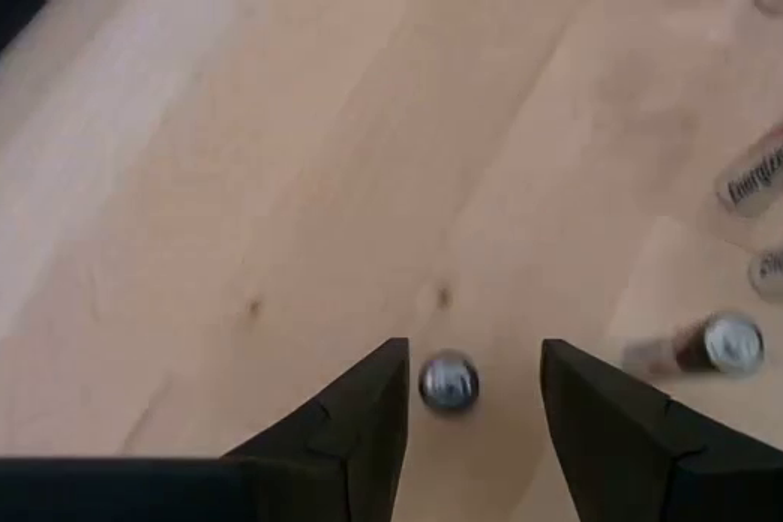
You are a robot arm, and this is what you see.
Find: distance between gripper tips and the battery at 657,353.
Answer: Around 0.045 meters, I'd say.
